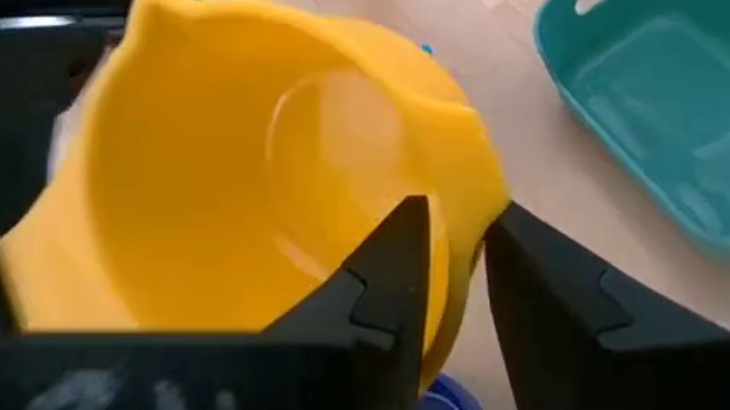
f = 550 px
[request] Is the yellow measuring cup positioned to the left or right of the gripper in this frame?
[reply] left
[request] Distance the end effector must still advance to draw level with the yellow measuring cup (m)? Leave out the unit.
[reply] 0.033
